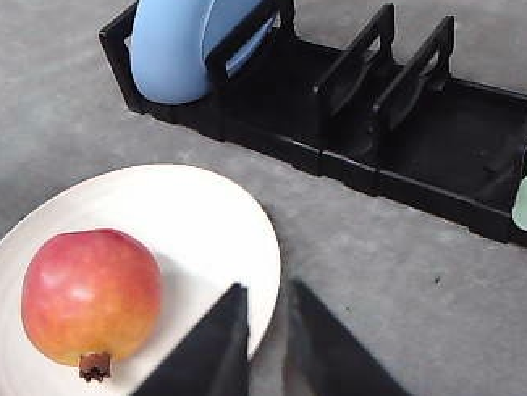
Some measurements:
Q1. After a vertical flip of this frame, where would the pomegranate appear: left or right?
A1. Left.

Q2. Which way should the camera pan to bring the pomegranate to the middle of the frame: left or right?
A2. Left.

